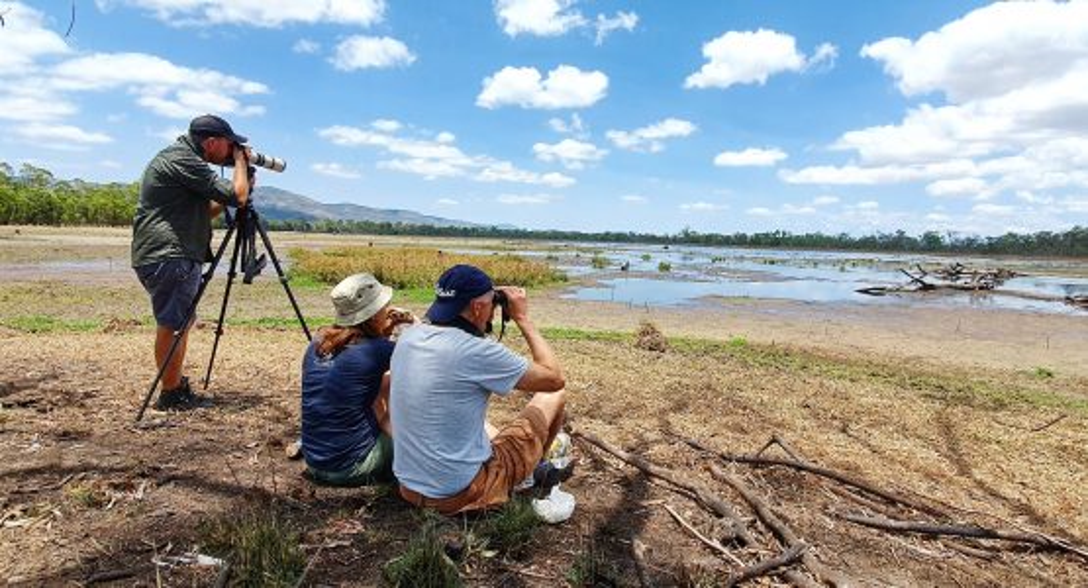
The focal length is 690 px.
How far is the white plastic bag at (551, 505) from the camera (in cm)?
351.0
